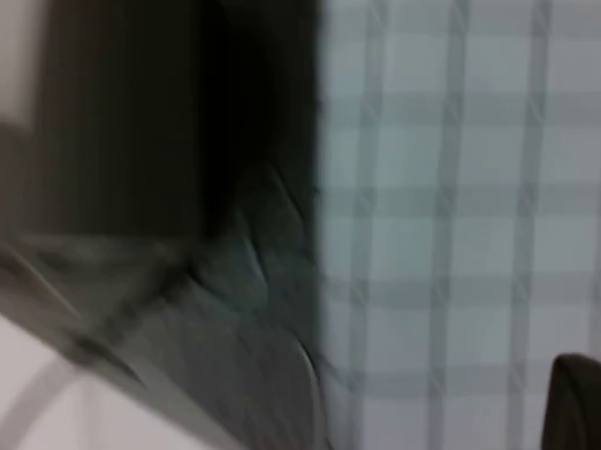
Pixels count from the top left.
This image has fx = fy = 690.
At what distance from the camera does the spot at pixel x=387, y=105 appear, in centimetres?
29.8
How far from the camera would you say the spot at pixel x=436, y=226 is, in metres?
0.304
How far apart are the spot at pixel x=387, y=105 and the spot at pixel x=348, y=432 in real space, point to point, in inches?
5.8
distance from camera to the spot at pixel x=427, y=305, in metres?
0.308
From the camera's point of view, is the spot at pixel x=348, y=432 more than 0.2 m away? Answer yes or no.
Yes.
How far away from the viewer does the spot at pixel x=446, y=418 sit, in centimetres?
31.3
